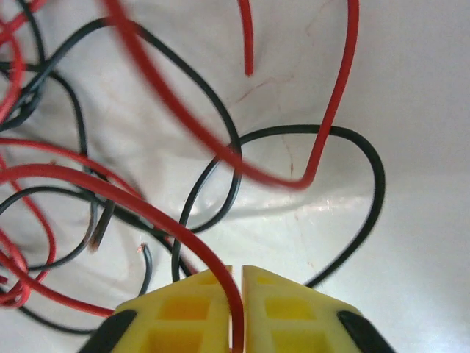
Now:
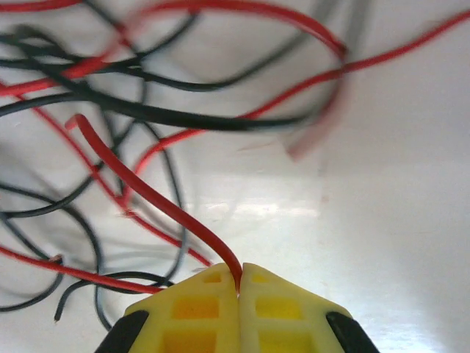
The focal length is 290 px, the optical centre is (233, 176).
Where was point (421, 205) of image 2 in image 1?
[407, 165]
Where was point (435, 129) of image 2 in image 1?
[405, 69]
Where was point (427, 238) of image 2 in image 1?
[424, 205]
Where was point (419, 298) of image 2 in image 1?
[428, 279]
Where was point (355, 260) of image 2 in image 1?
[340, 236]
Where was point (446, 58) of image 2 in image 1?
out of view
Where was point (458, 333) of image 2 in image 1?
out of view
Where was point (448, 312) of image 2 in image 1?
out of view
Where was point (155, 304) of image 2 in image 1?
on the gripper
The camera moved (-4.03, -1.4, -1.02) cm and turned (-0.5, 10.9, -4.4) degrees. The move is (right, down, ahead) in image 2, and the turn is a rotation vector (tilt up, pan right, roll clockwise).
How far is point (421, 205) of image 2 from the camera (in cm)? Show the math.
Match in image 1: (407, 165)
Lens distortion: small
With the camera's turn undone = (407, 165) rotated by (0.5, -10.9, 4.4) degrees = (339, 174)
Disparity in x = 339 - 421 = -82 px
Pixels from centre = 339 - 233 = 106 px
Depth = (focal length · move right - pixels from centre · move ahead) / disparity = (290 · (-4.03) - 106 · (-1.02)) / (-82) = (-1168.7 - (-108.12)) / (-82) = -1060.58 / (-82) = 12.9 cm
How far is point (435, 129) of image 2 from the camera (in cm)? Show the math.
Match in image 1: (405, 69)
Lens distortion: small
With the camera's turn undone = (405, 69) rotated by (0.5, -10.9, 4.4) degrees = (345, 86)
Disparity in x = 345 - 435 = -90 px
Pixels from centre = 345 - 233 = 112 px
Depth = (focal length · move right - pixels from centre · move ahead) / disparity = (290 · (-4.03) - 112 · (-1.02)) / (-90) = (-1168.7 - (-114.24)) / (-90) = -1054.46 / (-90) = 11.7 cm
